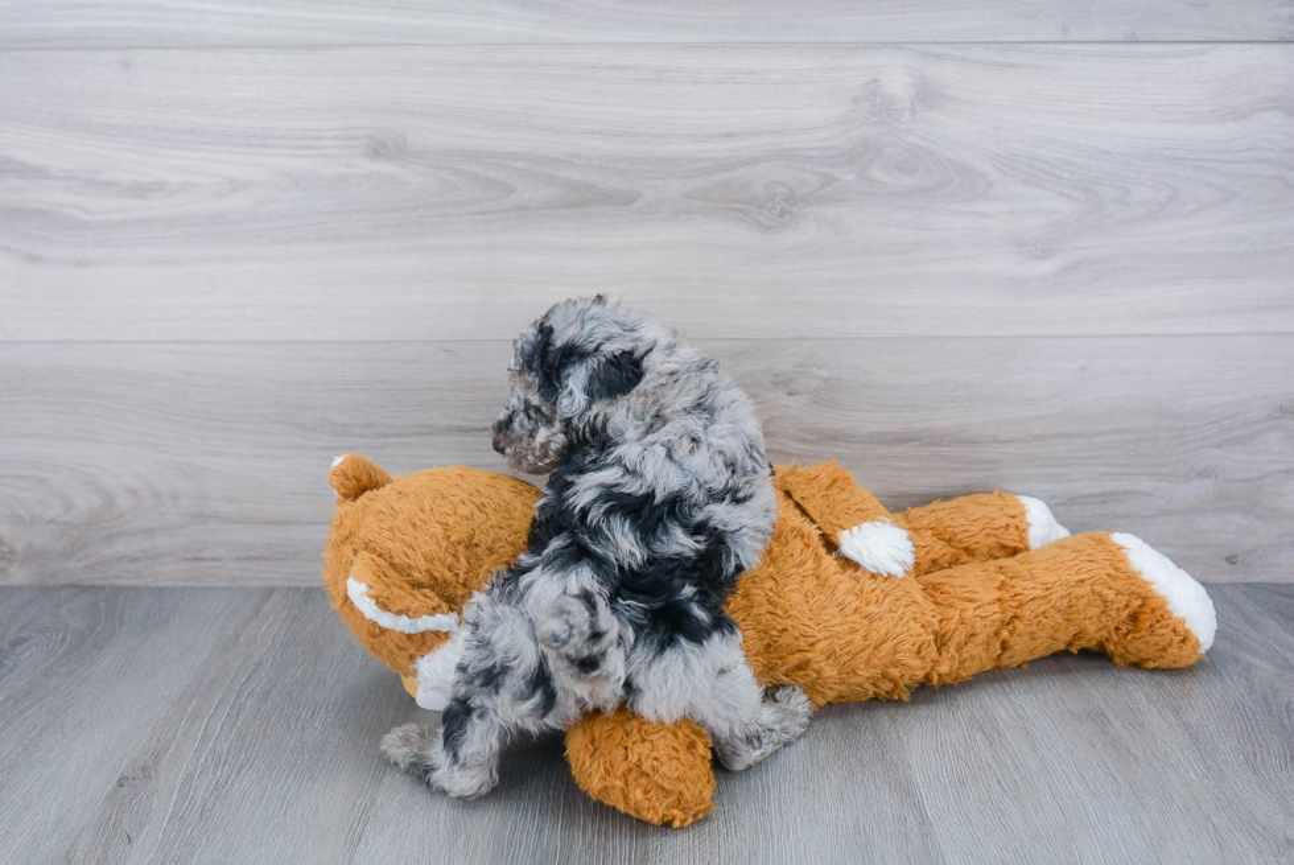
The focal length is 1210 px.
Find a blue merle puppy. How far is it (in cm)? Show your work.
Pixel: (615, 553)
Edge pixels: (485, 791), (667, 332)
Size in the image = sqrt((667 - 485)^2 + (791 - 332)^2) = 494 px
Physical size ≈ 31.6 cm
Distance = focal length * physical size / size in the image = 1210 * 31.6 / 494 = 77.4 cm
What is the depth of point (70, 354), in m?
1.02
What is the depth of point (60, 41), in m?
0.96
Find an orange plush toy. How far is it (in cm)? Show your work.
Pixel: (786, 606)
Edge pixels: (330, 593), (1208, 606)
Size in the image = sqrt((1208 - 330)^2 + (606 - 593)^2) = 878 px
Physical size ≈ 62.6 cm
Distance = focal length * physical size / size in the image = 1210 * 62.6 / 878 = 86.3 cm
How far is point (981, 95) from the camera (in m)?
0.94
